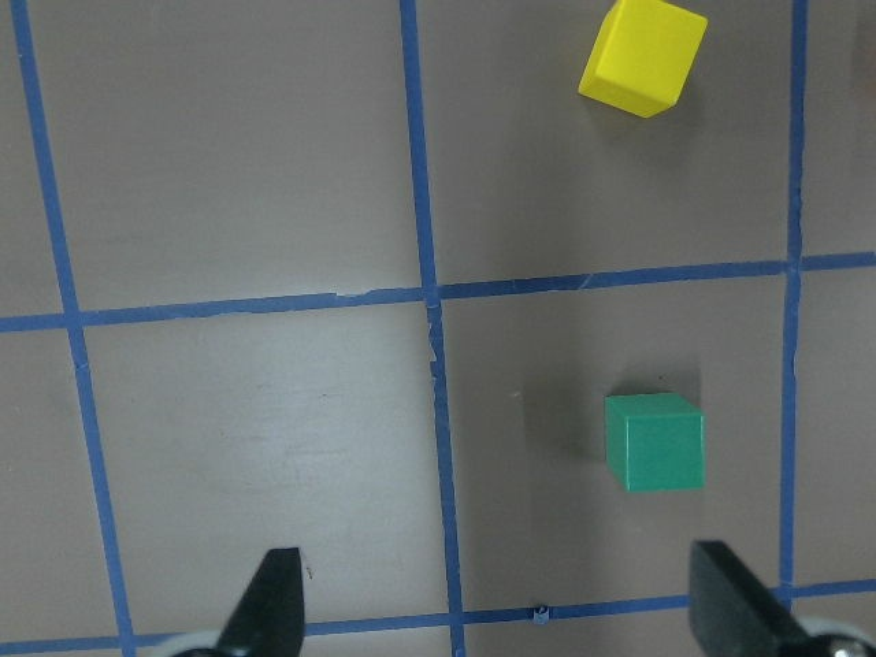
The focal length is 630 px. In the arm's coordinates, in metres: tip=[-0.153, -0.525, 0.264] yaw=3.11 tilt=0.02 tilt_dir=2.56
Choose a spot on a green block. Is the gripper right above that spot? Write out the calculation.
Green block: pixel (654, 431)
Where the gripper would land: (456, 366)
Error right in the picture ≈ 0.118 m
Error up in the picture ≈ -0.035 m
Picture right, in the arm's axes = (cos(yaw), sin(yaw)) = (cos(3.11), sin(3.11)) = (-1.000, 0.032)
Picture up, in the arm's axes = (-sin(yaw), cos(yaw)) = (-0.032, -1.000)
Move = error right * picture right + error up * picture up = 0.118 * (-1.000, 0.032) + (-0.035) * (-0.032, -1.000) = (-0.117, 0.039) m
New position = tip + move = (-0.153, -0.525) + (-0.117, 0.039) = (-0.270, -0.486) m
Distance to move = sqrt((-0.117)^2 + 0.039^2) = 0.123 m
Lined up (within 0.02 m)? 0.123 >= 0.02, so no
